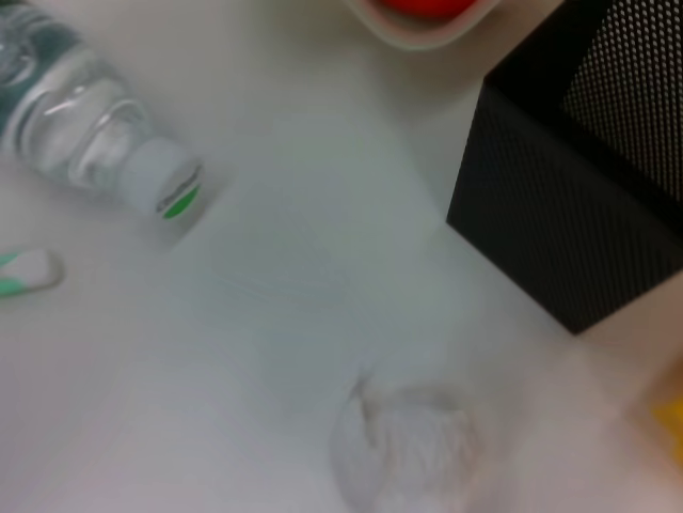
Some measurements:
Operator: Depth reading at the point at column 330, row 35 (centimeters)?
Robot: 31.0
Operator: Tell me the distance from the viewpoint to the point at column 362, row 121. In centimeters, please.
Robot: 29.5
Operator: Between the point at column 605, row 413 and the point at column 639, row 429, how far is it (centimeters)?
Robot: 1.3
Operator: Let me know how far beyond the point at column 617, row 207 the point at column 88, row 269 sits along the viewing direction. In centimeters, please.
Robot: 11.2
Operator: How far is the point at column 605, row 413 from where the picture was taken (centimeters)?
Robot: 25.1
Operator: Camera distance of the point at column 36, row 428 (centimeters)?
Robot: 26.0
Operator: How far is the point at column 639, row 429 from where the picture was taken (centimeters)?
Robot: 24.8
